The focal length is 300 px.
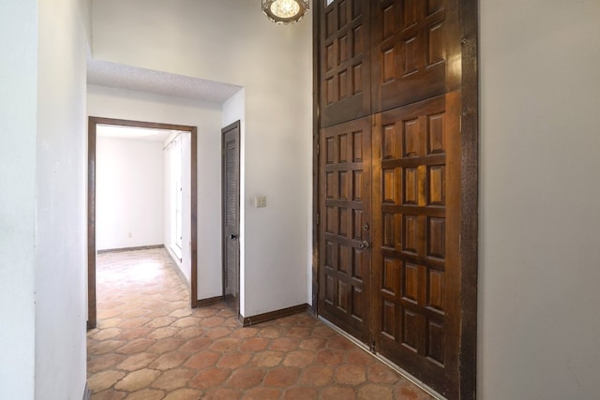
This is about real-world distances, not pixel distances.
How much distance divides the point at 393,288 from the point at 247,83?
97.9 inches

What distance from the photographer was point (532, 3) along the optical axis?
5.05ft

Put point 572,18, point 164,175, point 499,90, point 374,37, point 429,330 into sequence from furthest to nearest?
point 164,175 → point 374,37 → point 429,330 → point 499,90 → point 572,18

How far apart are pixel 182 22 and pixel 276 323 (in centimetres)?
323

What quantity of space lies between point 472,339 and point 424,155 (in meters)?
1.22

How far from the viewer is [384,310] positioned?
2490mm

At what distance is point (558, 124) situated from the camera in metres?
1.46

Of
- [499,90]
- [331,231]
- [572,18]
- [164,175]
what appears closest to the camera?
[572,18]

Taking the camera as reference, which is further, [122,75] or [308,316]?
[308,316]

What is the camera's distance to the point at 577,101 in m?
1.39

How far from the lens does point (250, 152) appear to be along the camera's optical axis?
3.21 meters

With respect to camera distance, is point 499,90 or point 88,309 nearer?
point 499,90

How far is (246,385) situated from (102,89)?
3250mm

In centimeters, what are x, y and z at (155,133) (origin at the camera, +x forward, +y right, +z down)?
(614, -297, -137)

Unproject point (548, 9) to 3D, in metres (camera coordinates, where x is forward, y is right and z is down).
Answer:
(1.48, 1.23, -0.94)

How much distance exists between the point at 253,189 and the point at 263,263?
2.72ft

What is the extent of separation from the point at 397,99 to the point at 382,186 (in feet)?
2.26

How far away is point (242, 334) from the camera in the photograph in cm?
303

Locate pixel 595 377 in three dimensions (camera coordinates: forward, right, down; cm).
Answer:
(136, 135, 81)

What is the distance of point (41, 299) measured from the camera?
0.96 meters

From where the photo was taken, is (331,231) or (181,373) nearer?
(181,373)

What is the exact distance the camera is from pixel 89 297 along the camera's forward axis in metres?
3.14

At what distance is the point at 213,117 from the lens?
12.4ft
